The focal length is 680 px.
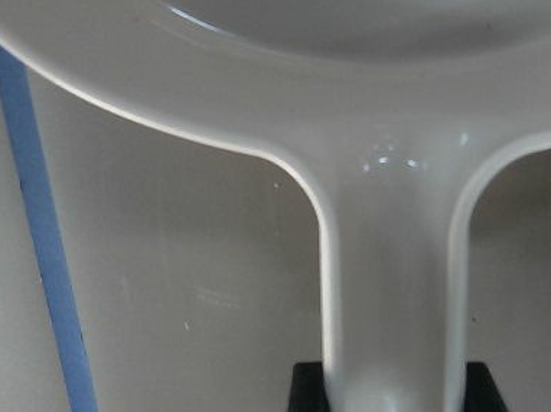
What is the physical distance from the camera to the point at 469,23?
6.99 inches

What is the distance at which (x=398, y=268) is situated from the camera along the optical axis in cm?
14.2

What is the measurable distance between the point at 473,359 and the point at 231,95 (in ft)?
0.390

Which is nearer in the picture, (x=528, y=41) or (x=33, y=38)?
(x=33, y=38)

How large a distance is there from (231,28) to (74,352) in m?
0.123

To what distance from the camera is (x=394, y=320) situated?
0.469ft

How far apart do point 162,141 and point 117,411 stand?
9.9cm

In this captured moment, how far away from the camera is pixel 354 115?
0.482 ft

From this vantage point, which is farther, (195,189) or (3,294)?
(3,294)

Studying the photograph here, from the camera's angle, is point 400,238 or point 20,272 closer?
point 400,238

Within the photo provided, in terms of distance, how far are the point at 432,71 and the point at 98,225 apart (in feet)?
0.373

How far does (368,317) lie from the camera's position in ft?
0.473

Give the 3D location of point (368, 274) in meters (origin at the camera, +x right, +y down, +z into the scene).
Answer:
(0.020, 0.015, 0.144)

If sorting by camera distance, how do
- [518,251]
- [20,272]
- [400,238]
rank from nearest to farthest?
1. [400,238]
2. [518,251]
3. [20,272]

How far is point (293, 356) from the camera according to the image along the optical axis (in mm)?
222

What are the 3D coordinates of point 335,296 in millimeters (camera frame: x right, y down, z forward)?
(13, 20, 146)

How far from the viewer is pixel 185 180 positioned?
21.1cm

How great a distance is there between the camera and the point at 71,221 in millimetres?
221

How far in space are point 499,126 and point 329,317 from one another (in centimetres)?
5.5

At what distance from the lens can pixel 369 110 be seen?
14.8 cm

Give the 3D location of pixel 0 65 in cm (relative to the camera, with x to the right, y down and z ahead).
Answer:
(-8.0, -4.1, 21.0)

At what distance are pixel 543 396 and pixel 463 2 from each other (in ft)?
0.420

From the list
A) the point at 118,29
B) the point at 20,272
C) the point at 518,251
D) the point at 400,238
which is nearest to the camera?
the point at 400,238
